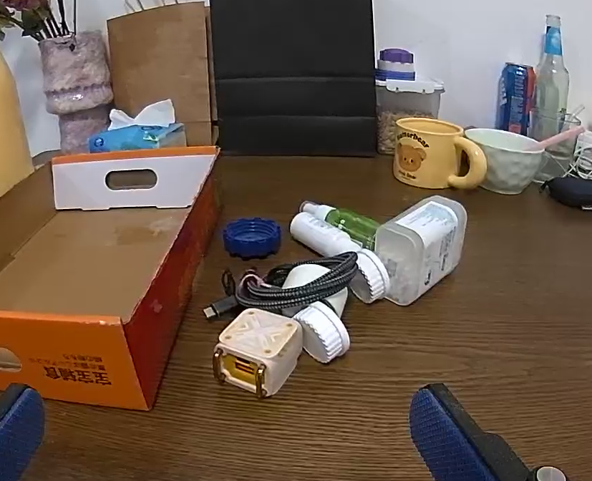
**Question:** I want to know how far the point at (502, 334) is from the camera. [mm] A rough figure will do.
**Answer:** 304 mm

**Question:** Distance from camera: which is greater, the point at (456, 225) or the point at (144, 200)?
**Answer:** The point at (144, 200)

**Question:** What's the length of the vector from the point at (514, 169) to the point at (54, 162), in mm? A rough figure will do.
**Answer:** 592 mm

**Question:** Estimate the distance that separates the point at (456, 225) and the point at (502, 334). [mm] A rough figure will do.
**Answer:** 94 mm

**Question:** How far are the point at (320, 171) and the point at (484, 397) from each other, in mm? A rough figure will do.
**Answer:** 433 mm

